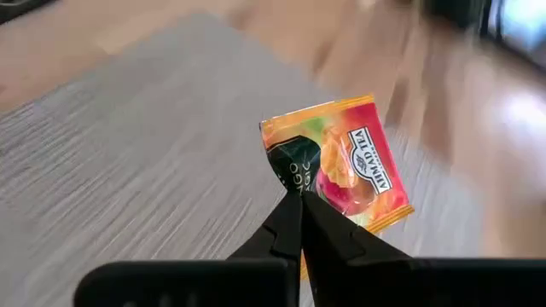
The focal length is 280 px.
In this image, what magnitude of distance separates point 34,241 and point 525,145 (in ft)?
1.574

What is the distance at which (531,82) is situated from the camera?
1.383 feet

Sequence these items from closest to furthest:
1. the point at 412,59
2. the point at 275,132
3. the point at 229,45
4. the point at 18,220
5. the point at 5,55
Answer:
the point at 275,132, the point at 18,220, the point at 5,55, the point at 229,45, the point at 412,59

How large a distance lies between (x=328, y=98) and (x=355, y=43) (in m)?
0.110

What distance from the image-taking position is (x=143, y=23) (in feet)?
0.818

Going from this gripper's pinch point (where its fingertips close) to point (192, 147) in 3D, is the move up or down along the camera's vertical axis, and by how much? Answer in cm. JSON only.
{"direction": "up", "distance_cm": 2.3}

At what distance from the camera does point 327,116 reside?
0.124 meters

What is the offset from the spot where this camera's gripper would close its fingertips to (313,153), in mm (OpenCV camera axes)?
(4, -19, 7)

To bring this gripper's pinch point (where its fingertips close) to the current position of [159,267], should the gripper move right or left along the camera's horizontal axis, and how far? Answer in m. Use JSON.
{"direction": "left", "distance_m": 0.025}

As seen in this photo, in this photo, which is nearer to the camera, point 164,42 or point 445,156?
point 164,42

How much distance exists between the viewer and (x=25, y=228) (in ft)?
0.501

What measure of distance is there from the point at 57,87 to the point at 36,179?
7.1 cm

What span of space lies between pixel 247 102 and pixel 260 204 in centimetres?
9.2

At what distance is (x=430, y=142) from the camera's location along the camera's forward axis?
28.6 cm

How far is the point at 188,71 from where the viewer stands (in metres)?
0.238

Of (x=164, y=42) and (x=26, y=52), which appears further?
(x=164, y=42)

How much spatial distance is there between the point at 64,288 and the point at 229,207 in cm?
9.9

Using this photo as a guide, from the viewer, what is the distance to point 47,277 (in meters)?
0.146

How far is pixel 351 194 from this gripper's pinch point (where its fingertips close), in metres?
0.023

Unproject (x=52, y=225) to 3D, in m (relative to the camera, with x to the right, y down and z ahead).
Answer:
(-0.130, 0.041, 0.157)

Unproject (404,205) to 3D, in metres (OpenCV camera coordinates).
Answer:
(0.058, 0.024, 0.127)

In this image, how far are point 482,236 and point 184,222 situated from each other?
0.254 m

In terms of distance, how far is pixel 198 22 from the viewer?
271mm

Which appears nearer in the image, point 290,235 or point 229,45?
point 290,235

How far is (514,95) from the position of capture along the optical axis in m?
0.387

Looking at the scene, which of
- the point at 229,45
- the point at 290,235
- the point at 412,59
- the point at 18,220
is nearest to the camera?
the point at 290,235

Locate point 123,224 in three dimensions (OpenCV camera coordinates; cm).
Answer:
(-9.4, 4.3, 16.7)
